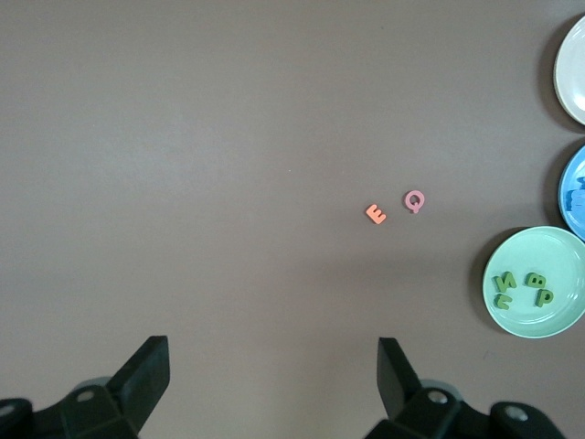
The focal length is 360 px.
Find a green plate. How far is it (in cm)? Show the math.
Pixel: (549, 315)
Endpoints: (533, 227), (533, 338)
Size in the image = 338 - 227 = 111 px
True size: about 20.0 cm
Distance from the camera = focal length * true size / size in the image = 360 * 20.0 / 111 = 64.9 cm
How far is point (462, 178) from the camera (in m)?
0.61
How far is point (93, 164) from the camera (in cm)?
58.5
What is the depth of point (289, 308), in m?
0.62
